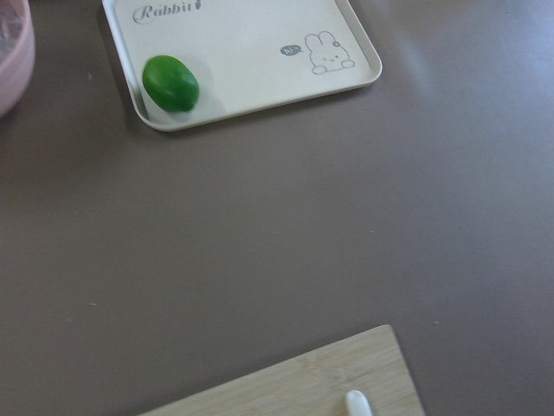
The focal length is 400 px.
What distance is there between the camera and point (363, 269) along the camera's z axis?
419 millimetres

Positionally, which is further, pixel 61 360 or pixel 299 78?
pixel 299 78

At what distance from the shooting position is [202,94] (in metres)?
0.457

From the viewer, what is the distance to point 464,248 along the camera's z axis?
44.9cm

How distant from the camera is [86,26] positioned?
463mm

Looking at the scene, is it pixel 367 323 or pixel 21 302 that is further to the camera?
pixel 367 323

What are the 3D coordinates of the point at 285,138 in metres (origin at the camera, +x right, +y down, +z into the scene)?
(0.009, -0.082, 0.458)

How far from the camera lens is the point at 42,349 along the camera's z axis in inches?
13.39

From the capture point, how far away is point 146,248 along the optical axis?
386 millimetres

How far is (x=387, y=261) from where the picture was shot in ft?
1.400

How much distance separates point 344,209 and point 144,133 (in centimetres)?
22.9

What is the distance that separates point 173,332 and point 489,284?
1.099ft

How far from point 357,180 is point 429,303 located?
152 millimetres

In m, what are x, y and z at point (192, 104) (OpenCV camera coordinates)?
(-0.091, -0.114, 0.433)

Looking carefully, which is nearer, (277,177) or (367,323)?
(367,323)

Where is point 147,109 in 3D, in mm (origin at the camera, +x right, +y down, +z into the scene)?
(-141, -110, 439)

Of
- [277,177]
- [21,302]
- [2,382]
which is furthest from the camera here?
[277,177]

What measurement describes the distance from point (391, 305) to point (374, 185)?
0.437 feet

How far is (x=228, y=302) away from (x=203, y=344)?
43mm

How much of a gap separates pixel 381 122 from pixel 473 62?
0.186 meters

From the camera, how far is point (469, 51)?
0.562 meters

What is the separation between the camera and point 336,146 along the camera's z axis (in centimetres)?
46.6

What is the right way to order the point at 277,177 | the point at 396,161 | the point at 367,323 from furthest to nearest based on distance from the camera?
the point at 396,161
the point at 277,177
the point at 367,323
